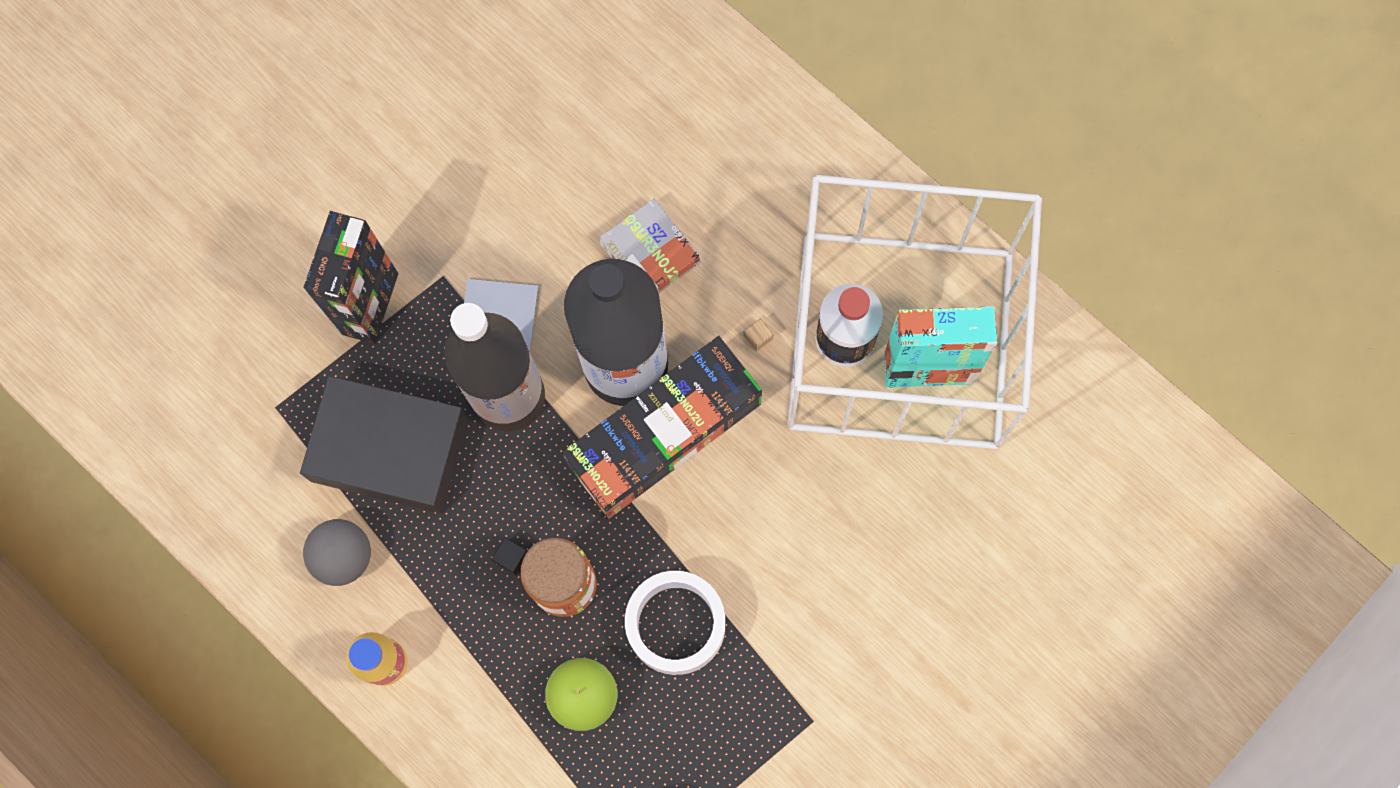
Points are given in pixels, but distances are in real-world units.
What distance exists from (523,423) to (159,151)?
1.644 feet

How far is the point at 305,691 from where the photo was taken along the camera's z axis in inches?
95.10

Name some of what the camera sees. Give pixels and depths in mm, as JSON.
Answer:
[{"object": "box", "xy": [939, 346], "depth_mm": 1708}]

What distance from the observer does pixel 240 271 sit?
6.269 feet

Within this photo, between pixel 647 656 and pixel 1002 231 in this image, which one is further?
pixel 1002 231

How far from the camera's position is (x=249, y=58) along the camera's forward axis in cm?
196.4

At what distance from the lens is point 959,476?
185.1 cm

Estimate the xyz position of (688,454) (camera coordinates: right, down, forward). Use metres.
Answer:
(-0.012, 0.061, 1.833)

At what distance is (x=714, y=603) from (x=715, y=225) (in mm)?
407

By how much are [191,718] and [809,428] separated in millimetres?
1041

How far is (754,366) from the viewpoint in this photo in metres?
1.880

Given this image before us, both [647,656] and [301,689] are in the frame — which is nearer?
[647,656]

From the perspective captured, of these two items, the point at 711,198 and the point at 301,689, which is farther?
the point at 301,689

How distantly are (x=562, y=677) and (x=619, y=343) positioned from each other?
1.128 ft

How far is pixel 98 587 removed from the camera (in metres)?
2.450

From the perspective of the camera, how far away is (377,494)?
1.819 meters

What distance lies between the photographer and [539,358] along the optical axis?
188.5 centimetres

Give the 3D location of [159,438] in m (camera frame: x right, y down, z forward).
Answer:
(-0.558, 0.046, 1.872)
